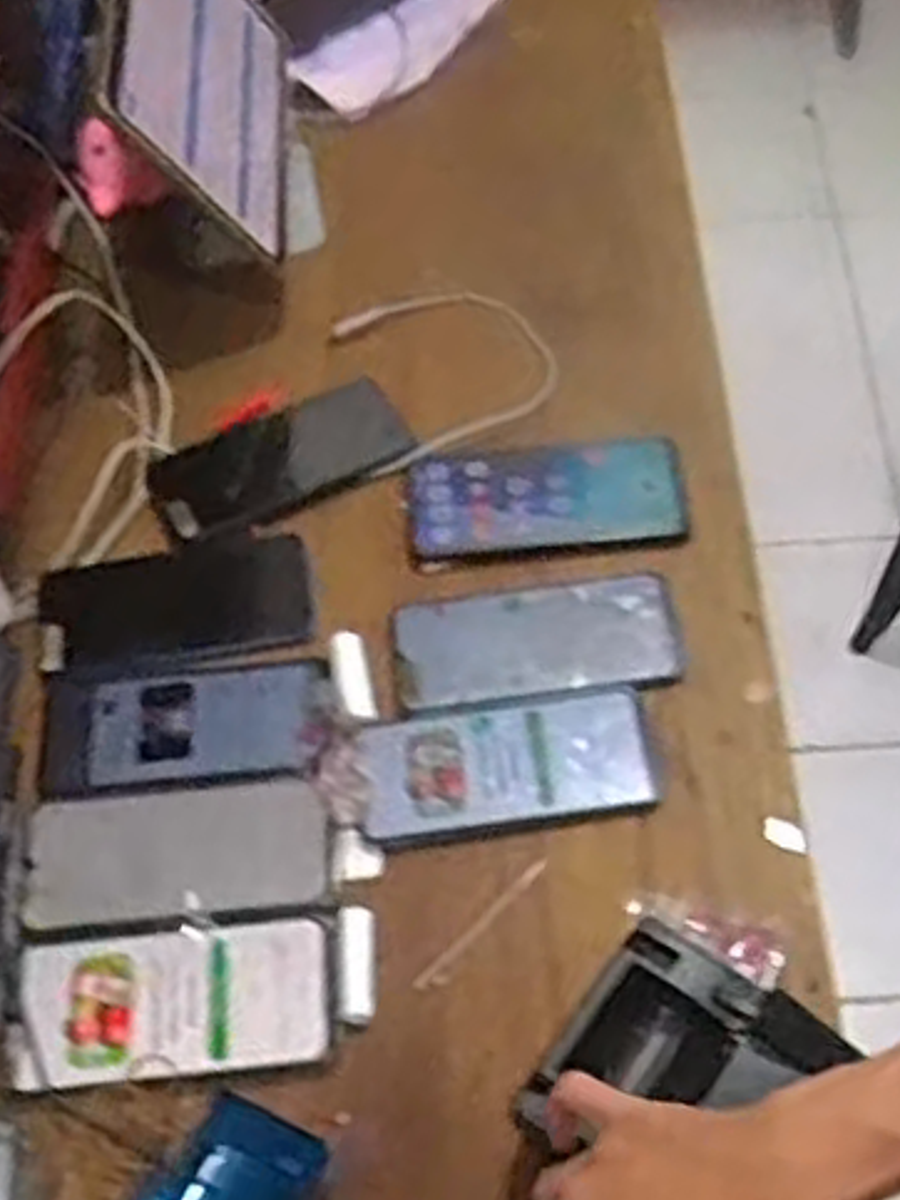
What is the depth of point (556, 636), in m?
0.834
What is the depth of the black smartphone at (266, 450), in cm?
91.8
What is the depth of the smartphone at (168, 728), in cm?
80.9
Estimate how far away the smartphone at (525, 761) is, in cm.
79.4
